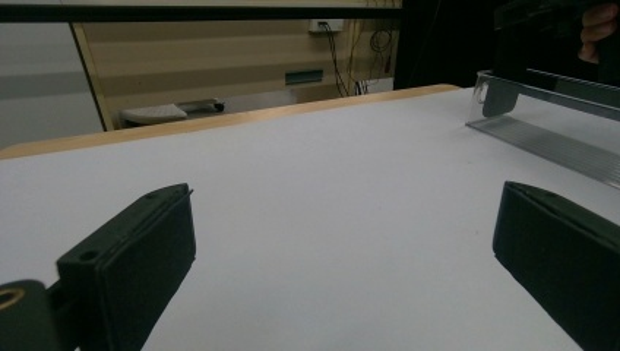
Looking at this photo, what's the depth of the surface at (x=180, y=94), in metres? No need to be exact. Around 1.37 m
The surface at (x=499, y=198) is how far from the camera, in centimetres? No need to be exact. Around 29 cm
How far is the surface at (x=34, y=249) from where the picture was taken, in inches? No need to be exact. Around 9 in
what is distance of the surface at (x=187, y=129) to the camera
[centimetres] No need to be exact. Around 45 cm
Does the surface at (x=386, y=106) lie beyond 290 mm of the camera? Yes
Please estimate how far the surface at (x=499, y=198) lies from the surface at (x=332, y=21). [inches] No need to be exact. Around 56 in
